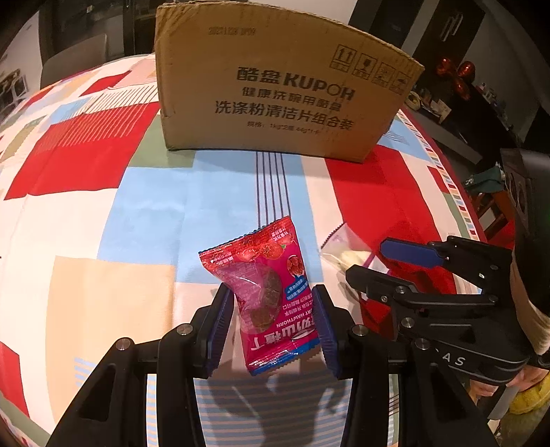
### Between the spot at <203, 239> and the spot at <286, 176>, how much farther out is the latter?
2.1 inches

### Now find how far the red pack at <266, 295> is from the spot at <252, 420>.
3.8 inches

### Please tell me the depth of the spot at <252, 420> as seen from the camera.
3.9 inches

### Kindly provide the distance between the spot at <203, 239> and the spot at <387, 287>.
5.3 inches

### The spot at <286, 176> is how far from the spot at <262, 284>?
5.3 inches

### Which of the two, the red pack at <266, 295> or the spot at <175, 128>, is further from the camera?
The spot at <175, 128>

### Which is nearer to the camera, would you say: the spot at <161, 272> or the spot at <262, 284>?
The spot at <262, 284>

### The spot at <387, 287> closer than 7 inches to the lens? (Y/N)
Y

